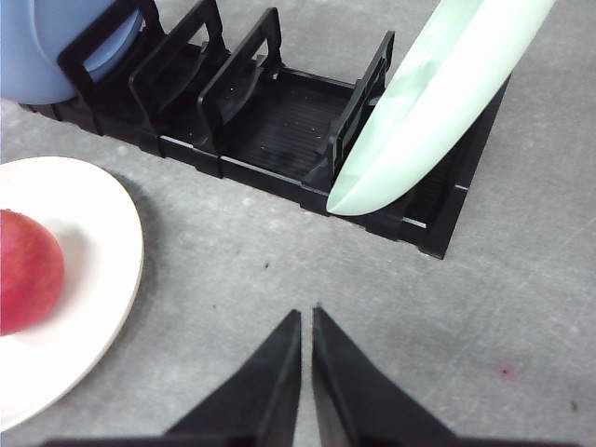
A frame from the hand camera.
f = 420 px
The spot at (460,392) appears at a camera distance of 23.7 cm.
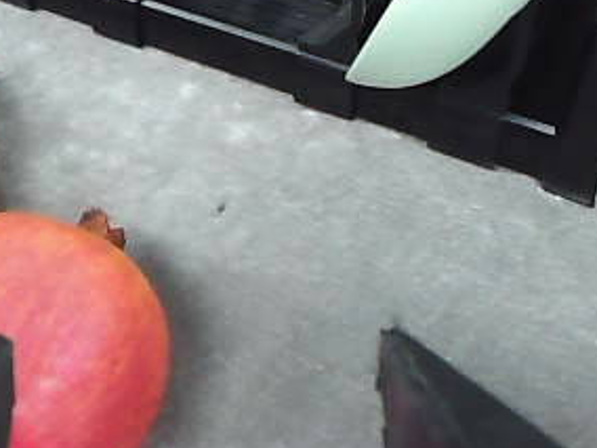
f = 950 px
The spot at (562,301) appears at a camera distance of 29.4 cm.
